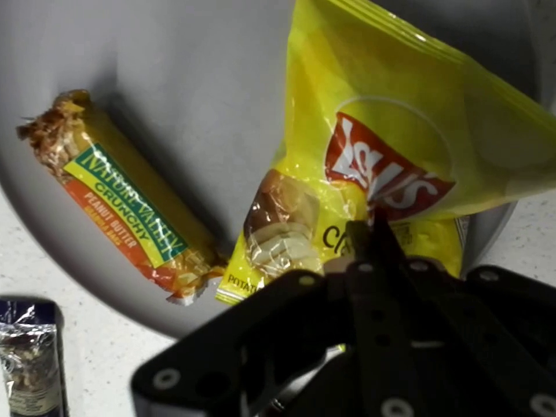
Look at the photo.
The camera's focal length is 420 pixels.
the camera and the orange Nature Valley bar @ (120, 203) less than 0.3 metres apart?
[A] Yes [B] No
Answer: [A]
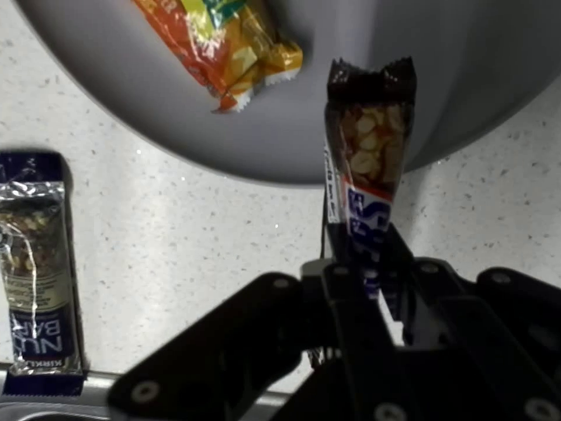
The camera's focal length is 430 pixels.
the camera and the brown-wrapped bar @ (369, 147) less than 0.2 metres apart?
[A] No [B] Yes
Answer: [B]
